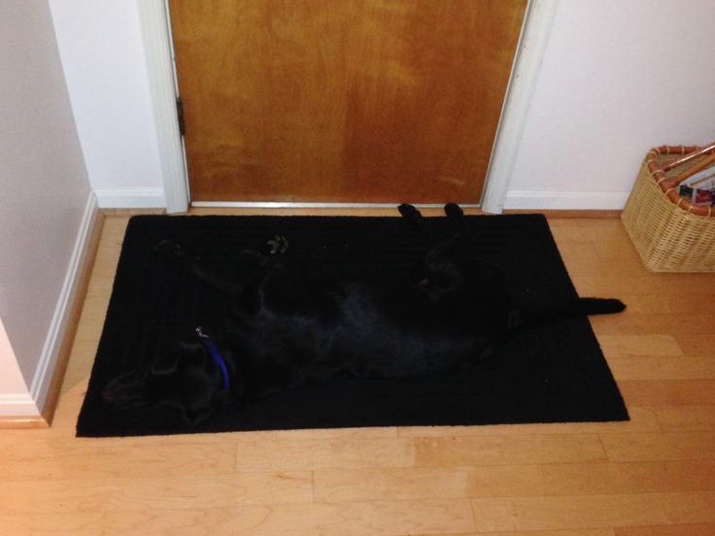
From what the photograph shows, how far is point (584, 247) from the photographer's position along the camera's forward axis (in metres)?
2.54

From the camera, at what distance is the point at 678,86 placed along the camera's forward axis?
2289 mm

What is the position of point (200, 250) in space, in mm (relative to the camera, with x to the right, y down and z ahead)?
(-573, -66, 2318)

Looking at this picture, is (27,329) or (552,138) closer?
(27,329)

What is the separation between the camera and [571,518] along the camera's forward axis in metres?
1.74

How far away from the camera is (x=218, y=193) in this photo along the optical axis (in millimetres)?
2496

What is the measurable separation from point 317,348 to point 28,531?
2.81 ft

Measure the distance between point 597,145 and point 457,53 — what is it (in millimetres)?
707

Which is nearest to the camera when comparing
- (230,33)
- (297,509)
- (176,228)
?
(297,509)

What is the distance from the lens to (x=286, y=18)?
2.02 metres

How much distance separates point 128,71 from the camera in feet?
6.77

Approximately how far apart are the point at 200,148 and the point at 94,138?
362 mm

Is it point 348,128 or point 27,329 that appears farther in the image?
point 348,128

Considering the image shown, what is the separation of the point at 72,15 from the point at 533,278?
177 centimetres

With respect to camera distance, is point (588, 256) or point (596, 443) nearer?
point (596, 443)

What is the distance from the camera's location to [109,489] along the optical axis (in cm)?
169

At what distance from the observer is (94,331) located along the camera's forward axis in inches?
80.8

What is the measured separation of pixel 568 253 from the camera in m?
2.50

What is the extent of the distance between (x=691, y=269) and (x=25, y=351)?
90.3 inches

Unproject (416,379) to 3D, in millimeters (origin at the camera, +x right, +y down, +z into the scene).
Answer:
(184, 349, 1994)

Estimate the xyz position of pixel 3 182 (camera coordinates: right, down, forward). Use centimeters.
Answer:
(-89, -22, 159)

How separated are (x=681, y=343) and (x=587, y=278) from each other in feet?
1.29

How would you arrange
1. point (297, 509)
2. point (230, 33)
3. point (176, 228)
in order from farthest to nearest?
1. point (176, 228)
2. point (230, 33)
3. point (297, 509)
